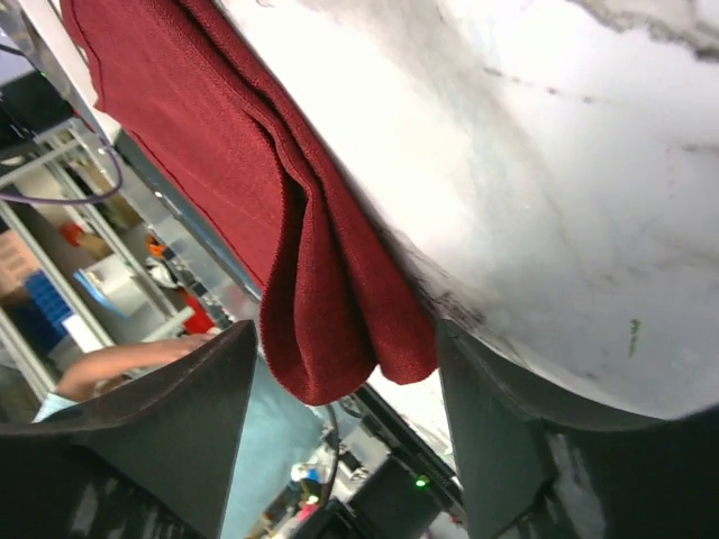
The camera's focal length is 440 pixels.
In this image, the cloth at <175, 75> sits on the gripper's left.
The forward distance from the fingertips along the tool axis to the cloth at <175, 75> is 10.9 centimetres.
